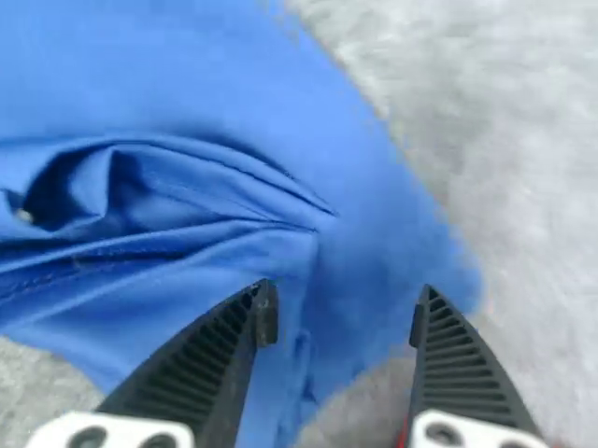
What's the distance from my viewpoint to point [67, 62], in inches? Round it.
That's 5 in.
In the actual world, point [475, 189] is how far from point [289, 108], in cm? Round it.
Looks like 9 cm.
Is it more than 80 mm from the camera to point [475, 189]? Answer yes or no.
Yes.
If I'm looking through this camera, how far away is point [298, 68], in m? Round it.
Depth: 0.15 m.
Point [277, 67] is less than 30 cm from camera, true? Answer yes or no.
Yes.
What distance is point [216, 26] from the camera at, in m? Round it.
0.14 m or so.
